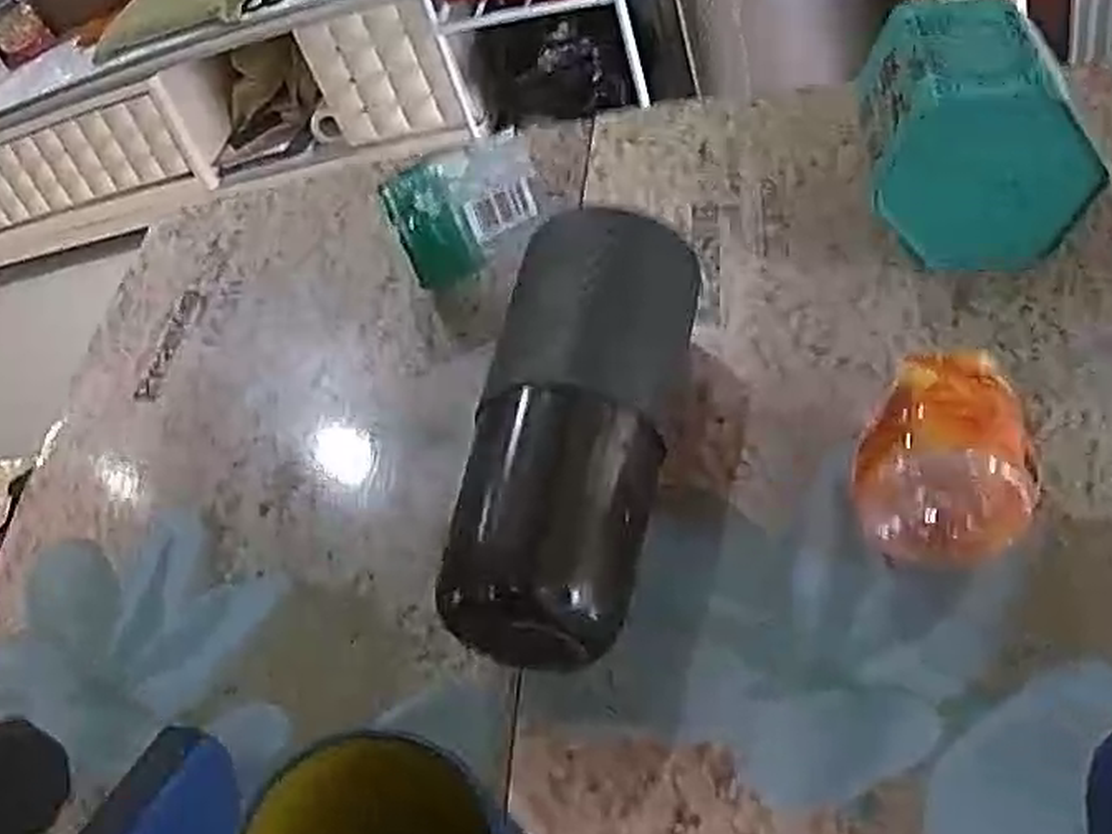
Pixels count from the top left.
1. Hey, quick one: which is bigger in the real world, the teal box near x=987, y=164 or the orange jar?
The teal box.
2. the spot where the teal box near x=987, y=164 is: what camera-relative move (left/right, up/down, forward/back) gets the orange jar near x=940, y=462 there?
Right: 4.6 centimetres, up: 12.5 centimetres, forward: 8.0 centimetres.
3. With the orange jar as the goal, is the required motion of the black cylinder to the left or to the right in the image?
Right.
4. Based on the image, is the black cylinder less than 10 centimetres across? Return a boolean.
True
